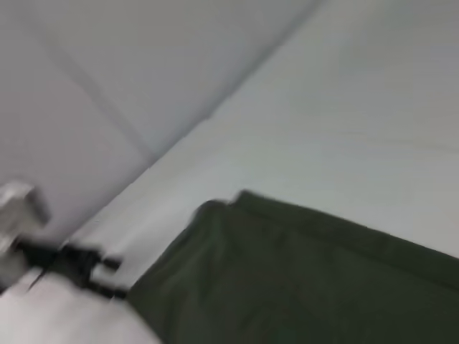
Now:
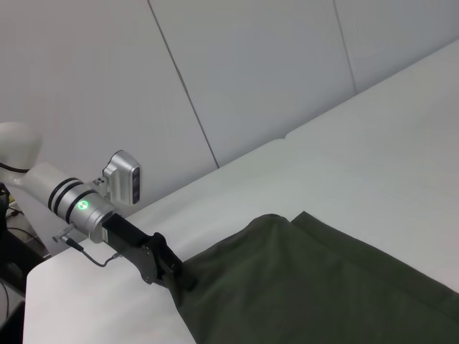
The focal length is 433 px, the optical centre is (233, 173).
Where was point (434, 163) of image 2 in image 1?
[354, 110]
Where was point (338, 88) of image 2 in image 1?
[253, 53]
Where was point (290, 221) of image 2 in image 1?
[228, 204]
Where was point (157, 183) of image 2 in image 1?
[94, 193]
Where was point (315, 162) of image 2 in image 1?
[245, 134]
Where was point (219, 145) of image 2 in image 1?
[148, 138]
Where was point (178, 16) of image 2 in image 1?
[68, 16]
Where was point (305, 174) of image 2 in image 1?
[238, 149]
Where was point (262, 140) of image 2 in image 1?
[192, 123]
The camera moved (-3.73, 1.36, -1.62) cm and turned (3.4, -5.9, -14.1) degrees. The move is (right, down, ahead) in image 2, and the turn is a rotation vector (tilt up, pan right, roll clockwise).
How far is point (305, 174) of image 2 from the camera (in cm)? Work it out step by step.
In image 1: (238, 149)
Lens distortion: small
Without the rotation = (238, 149) rotated by (-3.4, 5.9, 14.1) degrees = (285, 182)
Disparity in x = 285 − 305 = -20 px
Pixels from centre = 285 − 233 = 52 px
Depth = (focal length × move right − pixels from centre × move ahead) / disparity = (433 × (-3.73) − 52 × (-1.62)) / (-20) = (-1615.09 − (-84.24)) / (-20) = -1530.85 / (-20) = 76.5 cm
